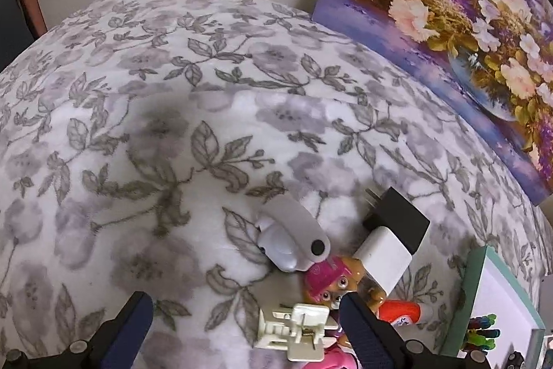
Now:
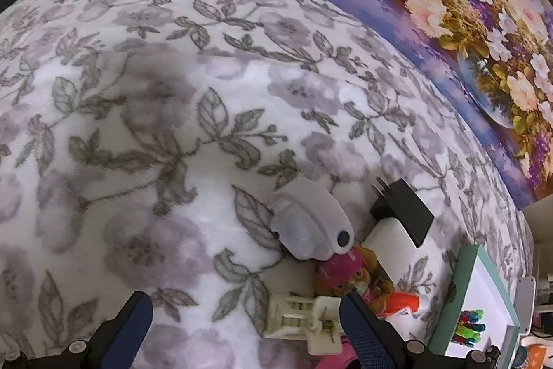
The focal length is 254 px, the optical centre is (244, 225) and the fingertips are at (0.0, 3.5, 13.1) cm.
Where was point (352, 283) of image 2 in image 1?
[337, 292]
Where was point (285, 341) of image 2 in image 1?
[276, 352]
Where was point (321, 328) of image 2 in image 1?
[300, 336]
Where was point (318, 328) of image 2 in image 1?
[297, 335]
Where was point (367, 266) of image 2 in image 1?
[352, 275]
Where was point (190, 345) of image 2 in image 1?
[184, 352]
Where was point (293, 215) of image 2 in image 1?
[277, 230]
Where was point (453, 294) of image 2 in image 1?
[463, 301]
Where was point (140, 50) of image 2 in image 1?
[140, 92]
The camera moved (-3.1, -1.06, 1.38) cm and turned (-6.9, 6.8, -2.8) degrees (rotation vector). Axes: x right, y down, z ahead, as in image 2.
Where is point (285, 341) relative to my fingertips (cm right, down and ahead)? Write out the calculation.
Match in image 1: (276, 352)
Lens distortion: large, but it mostly cancels out here
Without the rotation = (276, 352) rotated by (6.9, -6.8, 2.8) degrees = (240, 316)
Parallax in x = 240 − 285 = -45 px
Pixels from centre = 240 − 244 = -4 px
Depth = (focal length × move right − pixels from centre × move ahead) / parallax = (254 × (-3.1) − (-4) × 1.38) / (-45) = (-787.4 − (-5.52)) / (-45) = -781.88 / (-45) = 17.4 cm
Right of the camera ≈ 3.0 cm
Down from the camera ≈ 8.7 cm
Offset = (right, down, depth) − fingertips = (3.0, 8.7, 17.4) − (0.0, 3.5, 13.1) = (3.0, 5.2, 4.3) cm
Between the fingers? no
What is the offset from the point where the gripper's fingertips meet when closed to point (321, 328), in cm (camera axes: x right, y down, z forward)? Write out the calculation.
Match in image 1: (300, 336)
Lens distortion: large, but it mostly cancels out here
Without the rotation = (300, 336) rotated by (6.9, -6.8, 2.8) degrees = (263, 301)
Parallax in x = 263 − 321 = -58 px
Pixels from centre = 263 − 244 = 19 px
Depth = (focal length × move right − pixels from centre × move ahead) / parallax = (254 × (-3.1) − 19 × 1.38) / (-58) = (-787.4 − 26.22) / (-58) = -813.62 / (-58) = 14.0 cm
Right of the camera ≈ 4.7 cm
Down from the camera ≈ 6.3 cm
Offset = (right, down, depth) − fingertips = (4.7, 6.3, 14.0) − (0.0, 3.5, 13.1) = (4.7, 2.8, 0.9) cm
Between the fingers? no
